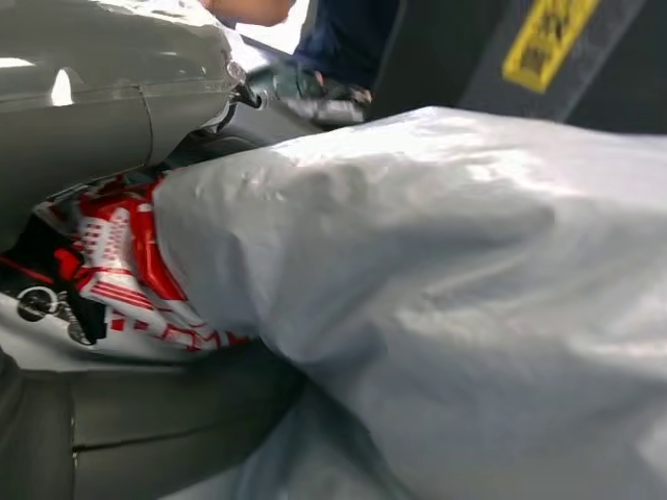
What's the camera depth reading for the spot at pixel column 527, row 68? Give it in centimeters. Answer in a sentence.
The depth of the spot at pixel column 527, row 68 is 20.6 cm.
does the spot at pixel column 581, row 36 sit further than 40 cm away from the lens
no
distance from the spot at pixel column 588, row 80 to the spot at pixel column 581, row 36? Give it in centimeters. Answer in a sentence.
In the real scene, the spot at pixel column 588, row 80 and the spot at pixel column 581, row 36 are separated by 1.9 cm, point to point.
